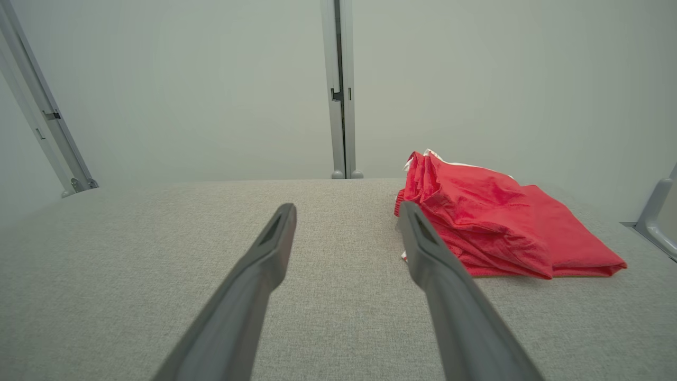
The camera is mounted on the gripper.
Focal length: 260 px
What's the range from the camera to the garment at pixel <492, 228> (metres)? 0.250
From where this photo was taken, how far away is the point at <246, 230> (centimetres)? 36.5
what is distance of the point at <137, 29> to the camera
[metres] 0.755
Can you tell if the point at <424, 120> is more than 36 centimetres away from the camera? Yes.
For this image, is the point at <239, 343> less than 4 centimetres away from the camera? No.
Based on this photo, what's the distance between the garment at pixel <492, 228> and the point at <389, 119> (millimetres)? 603
